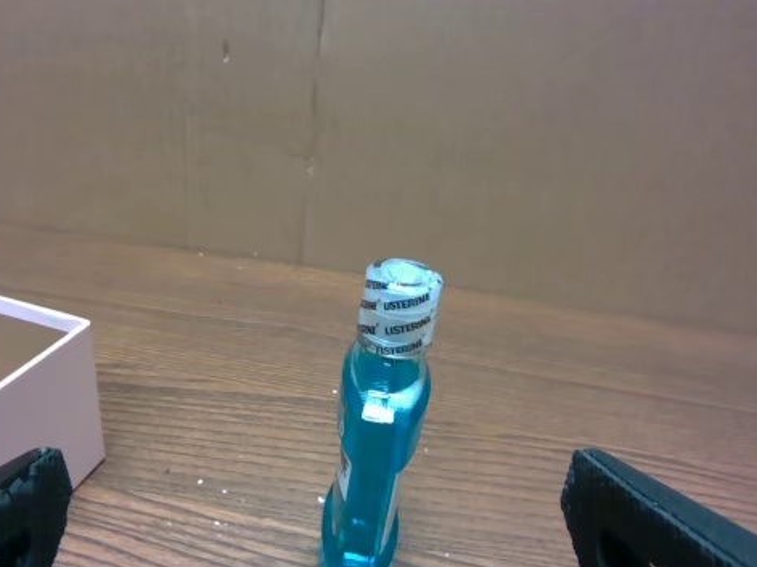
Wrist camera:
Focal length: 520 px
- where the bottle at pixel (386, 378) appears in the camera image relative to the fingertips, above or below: above
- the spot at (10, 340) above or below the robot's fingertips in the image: above
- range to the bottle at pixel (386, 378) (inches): 8.1
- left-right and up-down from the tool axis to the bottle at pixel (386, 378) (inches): right by 1.2, down by 1.8
